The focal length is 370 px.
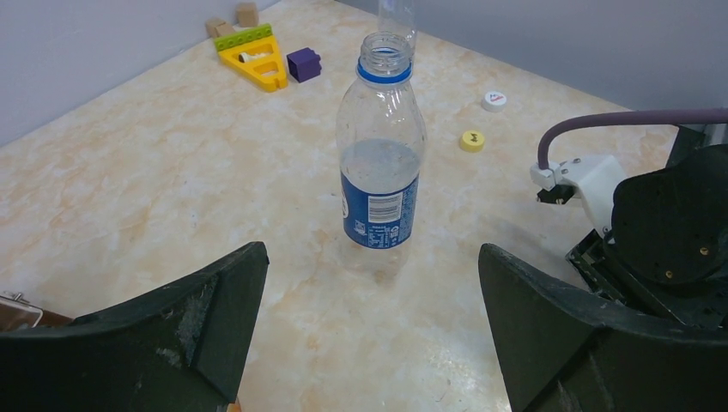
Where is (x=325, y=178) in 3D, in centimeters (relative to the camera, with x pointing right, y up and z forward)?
(-5.3, 3.4, 44.8)

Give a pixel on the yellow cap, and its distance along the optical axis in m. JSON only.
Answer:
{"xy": [470, 140], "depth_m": 0.476}

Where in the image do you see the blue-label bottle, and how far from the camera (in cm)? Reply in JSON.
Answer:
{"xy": [380, 172], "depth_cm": 24.6}

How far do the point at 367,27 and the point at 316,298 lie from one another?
0.52 m

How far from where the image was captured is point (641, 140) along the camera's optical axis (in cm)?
48.9

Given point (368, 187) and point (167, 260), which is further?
point (167, 260)

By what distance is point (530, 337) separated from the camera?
101 millimetres

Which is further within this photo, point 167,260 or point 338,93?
point 338,93

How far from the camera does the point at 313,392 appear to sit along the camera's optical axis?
0.31 metres

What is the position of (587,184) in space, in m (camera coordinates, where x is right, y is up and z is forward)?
(0.171, 0.017, 0.290)

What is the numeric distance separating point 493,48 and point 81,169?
25.80 inches

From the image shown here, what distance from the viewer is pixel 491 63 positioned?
59.7 centimetres

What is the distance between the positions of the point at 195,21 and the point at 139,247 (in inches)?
16.51

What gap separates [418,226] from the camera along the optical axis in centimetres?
40.8

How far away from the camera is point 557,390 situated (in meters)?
0.09

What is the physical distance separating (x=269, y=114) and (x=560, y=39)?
46.8 centimetres

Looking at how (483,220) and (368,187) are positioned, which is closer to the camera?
(368,187)

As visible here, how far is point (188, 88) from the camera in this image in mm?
555

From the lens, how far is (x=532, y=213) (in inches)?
16.45
